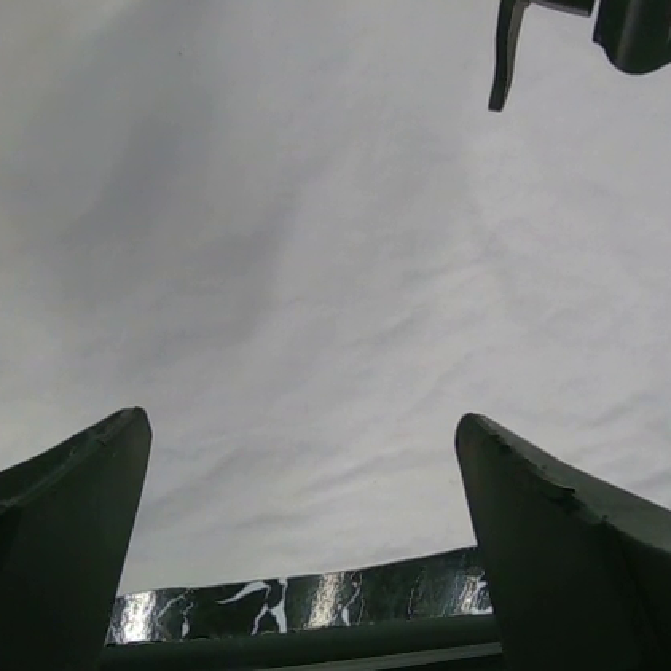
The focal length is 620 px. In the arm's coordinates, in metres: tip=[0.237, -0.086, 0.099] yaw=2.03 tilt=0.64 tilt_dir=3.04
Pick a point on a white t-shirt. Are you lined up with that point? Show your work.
White t-shirt: at (217, 195)
Where the gripper would land if lowered straight down: (214, 325)
Gap right in the picture ≈ 0.003 m
Gap up in the picture ≈ 0.047 m
Picture right, in the arm's axes = (cos(yaw), sin(yaw)) = (cos(2.03), sin(2.03)) = (-0.443, 0.896)
Picture up, in the arm's axes = (-sin(yaw), cos(yaw)) = (-0.896, -0.443)
Move = gap right × picture right + gap up × picture up = 0.003 × (-0.443, 0.896) + 0.047 × (-0.896, -0.443) = (-0.043, -0.018) m
New position = tip + move = (0.237, -0.086) + (-0.043, -0.018) = (0.194, -0.104) m
Distance to move = √((-0.043)² + (-0.018)²) = 0.047 m
Lined up (within 0.02 m)? 0.047 ≥ 0.02, so no
